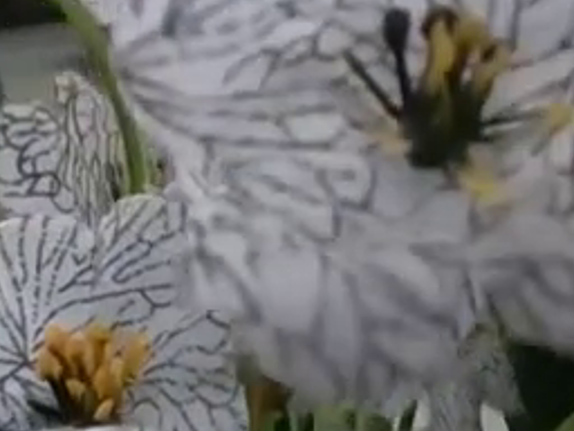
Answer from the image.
[request] What's the distance from my viewpoint to the spot at (48, 324)?
[reply] About 0.085 m.
[request] Estimate the camera's range to the spot at (70, 414).
[reply] About 0.070 m.
[request] Measure the spot at (70, 414) to the spot at (151, 418), straight line.
[reply] About 0.016 m.
